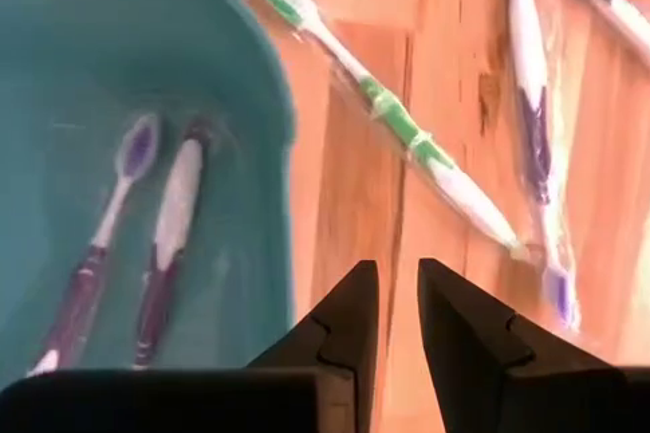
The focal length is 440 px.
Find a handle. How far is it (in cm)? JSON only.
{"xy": [69, 331], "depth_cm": 20.4}
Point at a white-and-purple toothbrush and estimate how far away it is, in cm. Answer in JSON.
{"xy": [137, 150], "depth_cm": 20.0}
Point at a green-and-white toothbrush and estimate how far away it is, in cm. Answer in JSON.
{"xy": [290, 0], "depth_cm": 20.1}
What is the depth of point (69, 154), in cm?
19.6
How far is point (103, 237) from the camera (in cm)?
20.2
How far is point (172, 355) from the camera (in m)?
0.213
